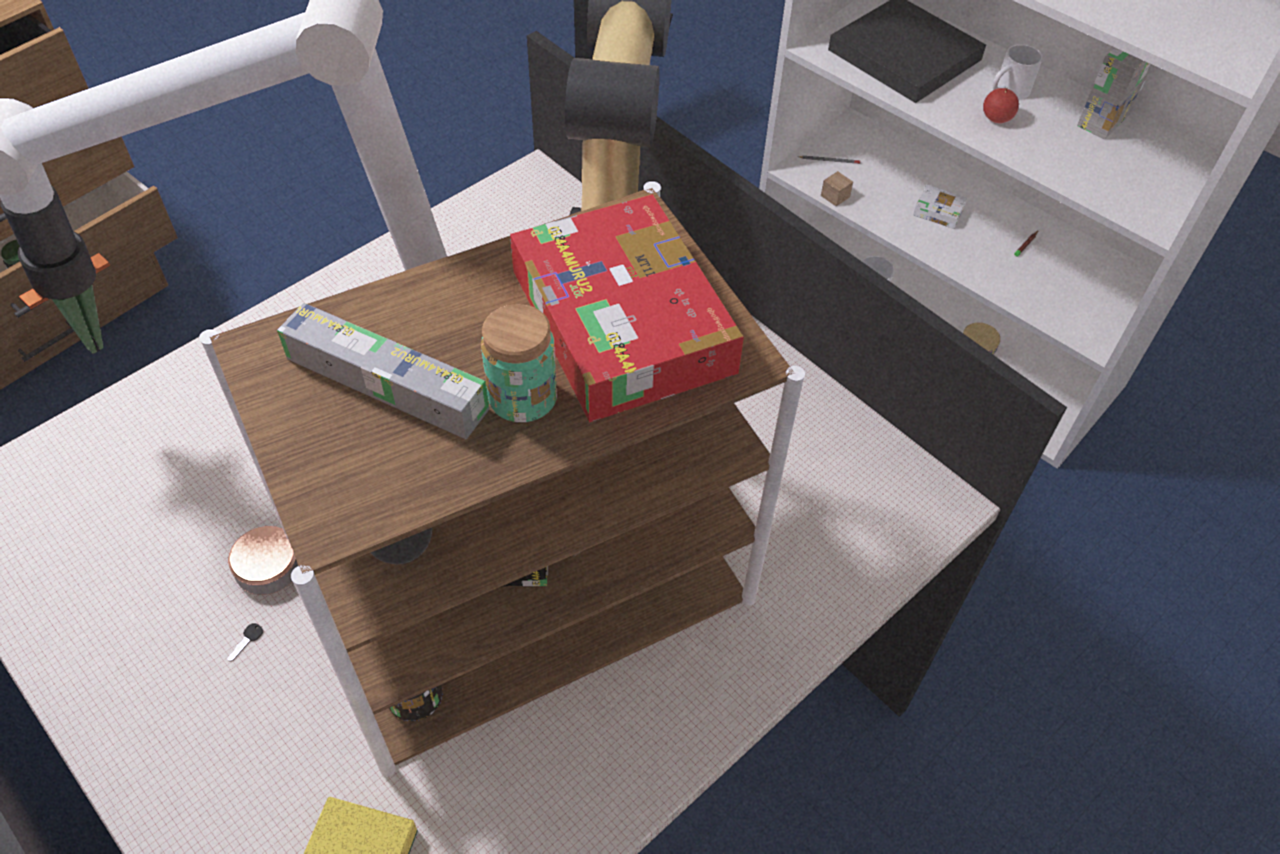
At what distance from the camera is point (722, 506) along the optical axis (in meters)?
1.337

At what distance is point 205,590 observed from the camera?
1430 millimetres

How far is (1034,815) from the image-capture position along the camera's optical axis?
198.4cm

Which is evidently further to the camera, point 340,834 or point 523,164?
point 523,164

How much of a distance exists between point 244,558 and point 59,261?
41.1 centimetres

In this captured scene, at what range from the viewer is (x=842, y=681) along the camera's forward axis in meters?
2.126

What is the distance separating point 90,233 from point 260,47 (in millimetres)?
1326

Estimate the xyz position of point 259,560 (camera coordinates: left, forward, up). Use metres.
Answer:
(0.476, 1.417, -0.167)

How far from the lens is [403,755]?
1.300m

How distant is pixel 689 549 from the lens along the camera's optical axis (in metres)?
1.301

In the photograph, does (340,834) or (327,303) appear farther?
(340,834)

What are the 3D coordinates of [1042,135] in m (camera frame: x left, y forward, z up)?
(-0.746, 2.100, 0.540)

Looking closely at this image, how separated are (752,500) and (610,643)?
28.7 cm

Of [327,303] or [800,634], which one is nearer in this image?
[327,303]

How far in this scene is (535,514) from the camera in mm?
1150

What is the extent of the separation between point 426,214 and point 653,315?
337 mm

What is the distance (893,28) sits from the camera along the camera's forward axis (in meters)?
2.229
